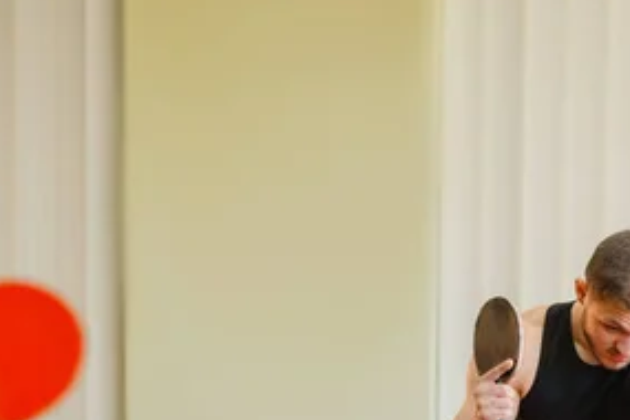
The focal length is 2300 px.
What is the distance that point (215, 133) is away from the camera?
670 centimetres

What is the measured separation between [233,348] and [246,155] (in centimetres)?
56

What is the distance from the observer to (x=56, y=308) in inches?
80.9

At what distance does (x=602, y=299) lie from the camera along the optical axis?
454cm

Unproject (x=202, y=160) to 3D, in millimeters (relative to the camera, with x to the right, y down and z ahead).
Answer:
(-328, -145, 6720)

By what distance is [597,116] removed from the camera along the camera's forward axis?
6.30 meters

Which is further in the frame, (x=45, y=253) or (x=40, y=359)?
(x=45, y=253)

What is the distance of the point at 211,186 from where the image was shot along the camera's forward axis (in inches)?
265

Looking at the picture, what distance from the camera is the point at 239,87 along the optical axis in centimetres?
666

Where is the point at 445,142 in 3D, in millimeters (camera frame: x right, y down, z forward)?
(362, -187, 6465)

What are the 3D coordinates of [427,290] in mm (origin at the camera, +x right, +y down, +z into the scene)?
(314, 225, 6455)

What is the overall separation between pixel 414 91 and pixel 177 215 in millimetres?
822

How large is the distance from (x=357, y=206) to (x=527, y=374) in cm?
197

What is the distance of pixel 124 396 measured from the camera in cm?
690

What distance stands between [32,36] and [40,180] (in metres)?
0.44

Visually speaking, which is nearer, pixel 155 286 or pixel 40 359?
pixel 40 359

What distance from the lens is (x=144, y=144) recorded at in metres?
6.81

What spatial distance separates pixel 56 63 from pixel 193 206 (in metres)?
0.66

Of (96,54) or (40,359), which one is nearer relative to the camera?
(40,359)

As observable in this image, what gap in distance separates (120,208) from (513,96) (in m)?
1.29

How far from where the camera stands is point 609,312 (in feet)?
14.9
